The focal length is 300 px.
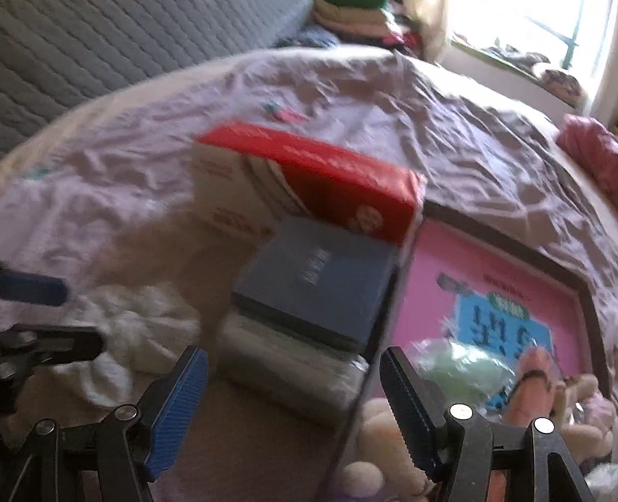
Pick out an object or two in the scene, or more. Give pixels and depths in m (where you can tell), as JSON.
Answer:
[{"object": "scrunchie", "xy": [130, 323], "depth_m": 0.152}, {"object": "soft wrapped pack", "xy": [288, 358], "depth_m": 0.139}, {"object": "grey quilted headboard", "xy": [105, 17]}, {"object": "pink tray", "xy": [591, 308]}]

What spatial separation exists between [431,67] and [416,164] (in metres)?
1.30

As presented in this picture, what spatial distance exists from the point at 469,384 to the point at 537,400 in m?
0.04

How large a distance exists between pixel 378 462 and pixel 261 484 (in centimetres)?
6.4

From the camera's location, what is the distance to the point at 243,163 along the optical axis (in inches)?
8.15

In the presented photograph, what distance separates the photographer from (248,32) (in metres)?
0.94

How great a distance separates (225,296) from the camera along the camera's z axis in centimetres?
20.9

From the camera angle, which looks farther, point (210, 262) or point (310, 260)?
point (210, 262)

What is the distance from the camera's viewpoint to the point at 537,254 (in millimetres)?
251

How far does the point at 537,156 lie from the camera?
51.1cm

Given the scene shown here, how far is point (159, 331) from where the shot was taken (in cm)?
15.7

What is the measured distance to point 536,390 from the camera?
0.366ft

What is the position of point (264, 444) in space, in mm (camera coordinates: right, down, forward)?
(-23, 105, 141)

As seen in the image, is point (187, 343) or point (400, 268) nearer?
point (187, 343)

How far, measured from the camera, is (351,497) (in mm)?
96

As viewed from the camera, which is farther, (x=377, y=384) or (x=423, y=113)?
(x=423, y=113)

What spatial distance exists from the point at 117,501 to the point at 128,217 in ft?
0.85

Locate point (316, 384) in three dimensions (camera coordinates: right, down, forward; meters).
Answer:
(0.004, 0.062, 0.133)
